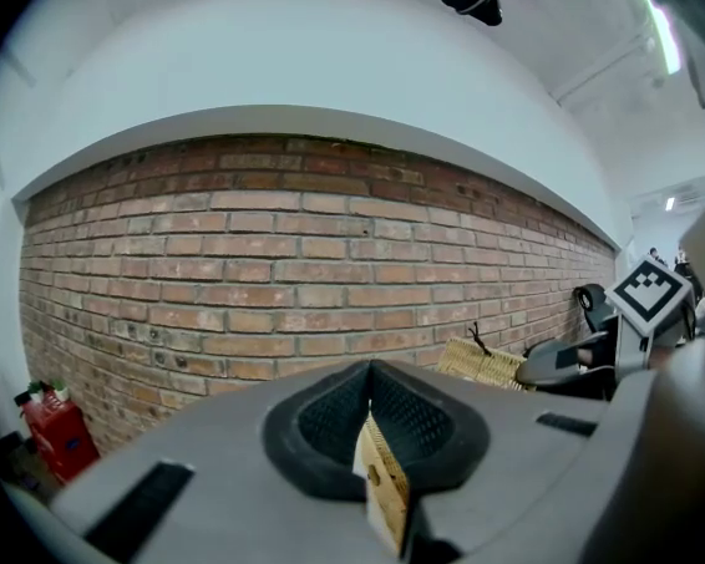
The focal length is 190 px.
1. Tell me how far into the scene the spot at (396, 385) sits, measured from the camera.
around 85 millimeters
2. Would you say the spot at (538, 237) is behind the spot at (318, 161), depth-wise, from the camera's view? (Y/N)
Y
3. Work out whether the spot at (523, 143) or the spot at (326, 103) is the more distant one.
the spot at (523, 143)
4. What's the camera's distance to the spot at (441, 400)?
around 63 millimeters
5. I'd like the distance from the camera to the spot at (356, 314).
around 447 millimeters
